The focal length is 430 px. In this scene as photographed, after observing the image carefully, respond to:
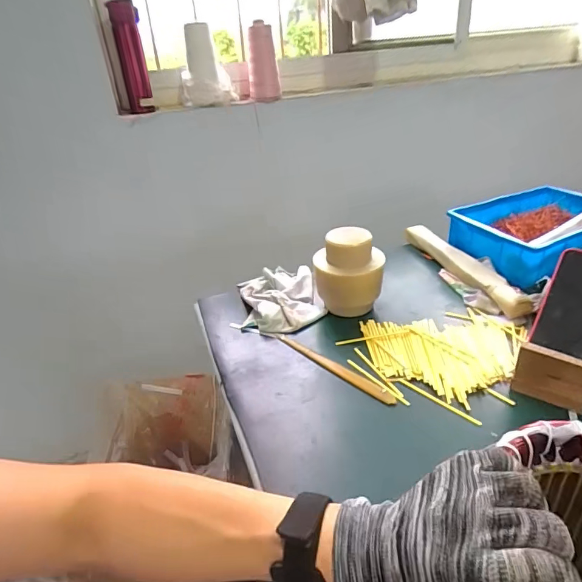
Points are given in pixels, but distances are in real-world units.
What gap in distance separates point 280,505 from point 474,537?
0.14m

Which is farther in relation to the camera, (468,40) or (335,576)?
(468,40)

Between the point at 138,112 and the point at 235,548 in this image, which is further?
the point at 138,112

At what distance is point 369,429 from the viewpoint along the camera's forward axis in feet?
1.60

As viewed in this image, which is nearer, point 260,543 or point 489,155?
point 260,543

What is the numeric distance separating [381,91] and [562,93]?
0.65 m

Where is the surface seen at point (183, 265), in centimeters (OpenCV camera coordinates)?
(-42.0, -9.8, 166.9)

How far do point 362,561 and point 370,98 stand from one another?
4.049ft

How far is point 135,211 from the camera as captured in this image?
1758 millimetres

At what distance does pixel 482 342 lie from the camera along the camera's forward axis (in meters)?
0.60

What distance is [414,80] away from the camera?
122.0cm

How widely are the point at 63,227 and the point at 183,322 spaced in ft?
2.21

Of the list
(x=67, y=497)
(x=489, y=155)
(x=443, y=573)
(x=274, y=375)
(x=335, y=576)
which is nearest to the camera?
(x=443, y=573)

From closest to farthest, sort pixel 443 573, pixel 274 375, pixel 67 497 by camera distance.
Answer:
pixel 443 573, pixel 67 497, pixel 274 375

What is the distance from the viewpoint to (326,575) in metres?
0.26

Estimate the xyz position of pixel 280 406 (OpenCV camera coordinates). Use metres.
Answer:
(-0.013, 0.143, 0.529)

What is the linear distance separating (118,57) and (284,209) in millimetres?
781

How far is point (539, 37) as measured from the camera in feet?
4.16

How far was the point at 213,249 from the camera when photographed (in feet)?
5.61

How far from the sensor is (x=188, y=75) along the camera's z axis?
950 millimetres

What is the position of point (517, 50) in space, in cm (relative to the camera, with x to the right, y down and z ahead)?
(67.1, -71.4, 126.9)

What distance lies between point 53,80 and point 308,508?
157.1 centimetres

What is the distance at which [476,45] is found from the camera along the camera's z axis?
48.58 inches
